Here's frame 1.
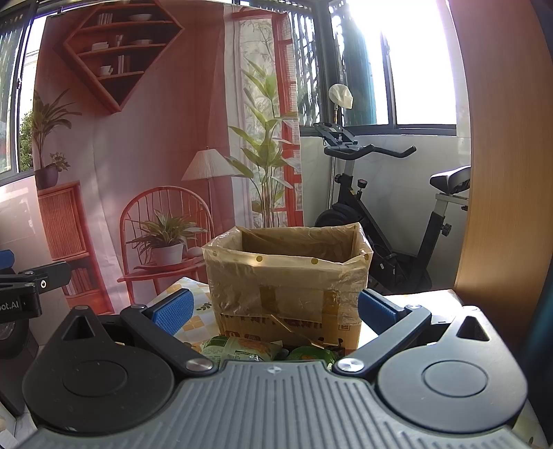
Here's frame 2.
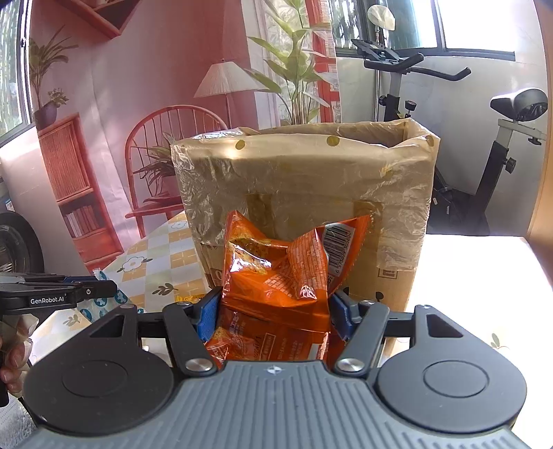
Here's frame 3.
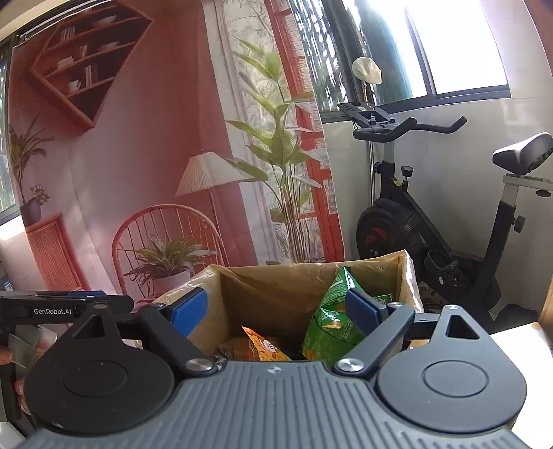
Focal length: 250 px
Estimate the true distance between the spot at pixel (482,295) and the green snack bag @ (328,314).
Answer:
I get 84.9 centimetres.
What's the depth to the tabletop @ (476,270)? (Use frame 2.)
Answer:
33.8 centimetres, roughly.
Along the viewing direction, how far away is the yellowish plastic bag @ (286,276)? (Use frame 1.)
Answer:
The yellowish plastic bag @ (286,276) sits about 42.3 centimetres away.
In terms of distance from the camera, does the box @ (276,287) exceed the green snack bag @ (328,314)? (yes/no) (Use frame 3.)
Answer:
Yes
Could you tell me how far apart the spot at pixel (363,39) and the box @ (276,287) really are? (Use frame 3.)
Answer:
My estimate is 175.2 centimetres.
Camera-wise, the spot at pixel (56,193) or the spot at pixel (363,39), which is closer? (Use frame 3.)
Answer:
Closer: the spot at pixel (56,193)
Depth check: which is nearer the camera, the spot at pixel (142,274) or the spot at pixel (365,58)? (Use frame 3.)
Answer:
The closer one is the spot at pixel (142,274).
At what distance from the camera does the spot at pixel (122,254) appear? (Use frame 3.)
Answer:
Approximately 78.6 centimetres.
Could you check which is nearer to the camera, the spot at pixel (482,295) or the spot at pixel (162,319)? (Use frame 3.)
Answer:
Should be the spot at pixel (162,319).
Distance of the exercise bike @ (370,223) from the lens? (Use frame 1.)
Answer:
Roughly 130.4 centimetres from the viewpoint.
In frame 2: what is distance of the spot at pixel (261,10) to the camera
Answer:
Approximately 72.8 centimetres.
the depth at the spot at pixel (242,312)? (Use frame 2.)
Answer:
11.2 centimetres.
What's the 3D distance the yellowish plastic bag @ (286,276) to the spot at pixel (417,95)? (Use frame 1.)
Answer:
I'd say 149.2 centimetres.
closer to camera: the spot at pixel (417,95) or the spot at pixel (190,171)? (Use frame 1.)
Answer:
Pretty sure it's the spot at pixel (190,171).
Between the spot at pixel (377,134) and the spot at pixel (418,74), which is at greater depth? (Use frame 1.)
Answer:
I think the spot at pixel (377,134).
